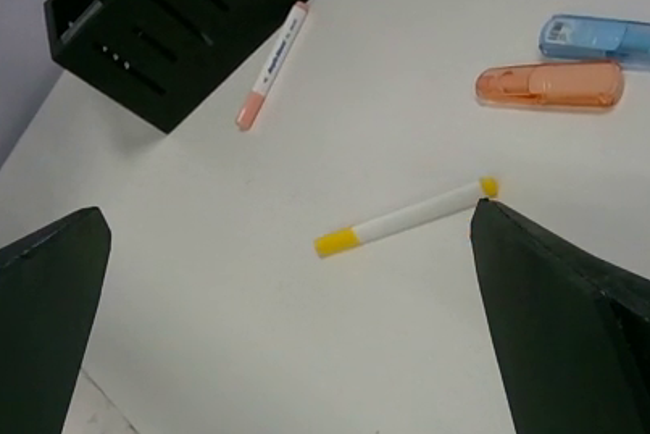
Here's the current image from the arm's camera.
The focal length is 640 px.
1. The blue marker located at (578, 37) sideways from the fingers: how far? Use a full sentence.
Compared with the fingertips, the blue marker located at (578, 37) sits off to the side by 15.8 cm right.
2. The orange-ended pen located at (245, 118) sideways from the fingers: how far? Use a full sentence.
Compared with the fingertips, the orange-ended pen located at (245, 118) sits off to the side by 4.7 cm left.
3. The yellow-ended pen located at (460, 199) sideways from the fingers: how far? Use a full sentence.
Compared with the fingertips, the yellow-ended pen located at (460, 199) sits off to the side by 9.1 cm right.
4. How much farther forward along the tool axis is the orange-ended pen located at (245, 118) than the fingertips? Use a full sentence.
Along where the gripper points, the separation between its tips and the orange-ended pen located at (245, 118) is 26.6 cm.
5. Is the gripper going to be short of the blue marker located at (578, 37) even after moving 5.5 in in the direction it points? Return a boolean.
True
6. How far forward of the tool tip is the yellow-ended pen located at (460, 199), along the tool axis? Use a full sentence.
Along the tool axis, the yellow-ended pen located at (460, 199) sits beyond the tool tip by 12.4 cm.
